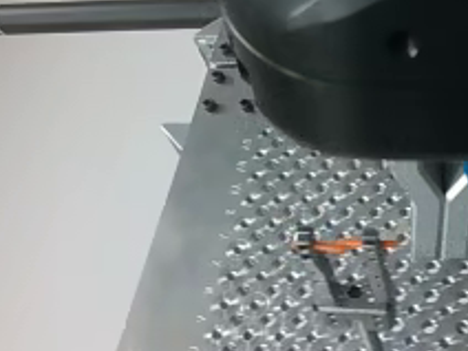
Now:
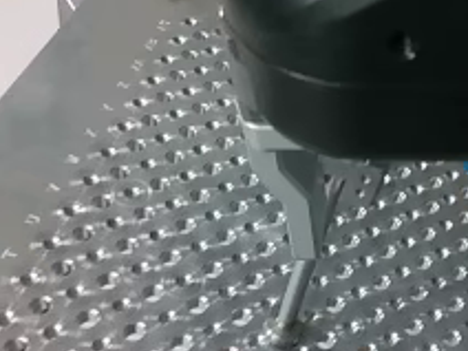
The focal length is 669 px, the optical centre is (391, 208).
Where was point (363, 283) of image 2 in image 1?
[447, 333]
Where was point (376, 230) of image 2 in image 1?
[452, 278]
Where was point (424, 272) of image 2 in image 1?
out of view
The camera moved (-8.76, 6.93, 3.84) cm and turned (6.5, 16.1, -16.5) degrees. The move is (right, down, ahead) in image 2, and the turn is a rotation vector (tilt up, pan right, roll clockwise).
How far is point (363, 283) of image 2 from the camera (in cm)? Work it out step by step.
In image 1: (447, 333)
Lens distortion: small
With the camera's turn undone = (447, 333) rotated by (-6.5, -16.1, 16.5) degrees = (207, 401)
Shift in x = 207 − 363 = -156 px
Pixels from centre = 207 − 391 = -184 px
Depth = (focal length × move right − pixels from centre × move ahead) / shift = (669 × (-8.76) − (-184) × 3.84) / (-156) = (-5860.44 − (-706.56)) / (-156) = -5153.88 / (-156) = 33.0 cm
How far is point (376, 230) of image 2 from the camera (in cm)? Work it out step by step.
In image 1: (452, 278)
Lens distortion: small
With the camera's turn undone = (452, 278) rotated by (-6.5, -16.1, 16.5) degrees = (229, 345)
Shift in x = 229 − 376 = -147 px
Pixels from centre = 229 − 391 = -162 px
Depth = (focal length × move right − pixels from centre × move ahead) / shift = (669 × (-8.76) − (-162) × 3.84) / (-147) = (-5860.44 − (-622.08)) / (-147) = -5238.36 / (-147) = 35.6 cm
